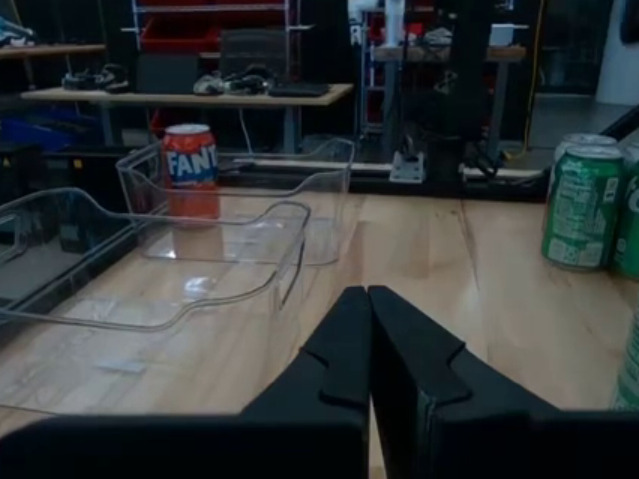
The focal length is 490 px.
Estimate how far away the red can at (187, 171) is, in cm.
59.8
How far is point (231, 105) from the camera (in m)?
2.671
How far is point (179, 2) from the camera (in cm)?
352.2
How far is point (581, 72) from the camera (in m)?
4.676
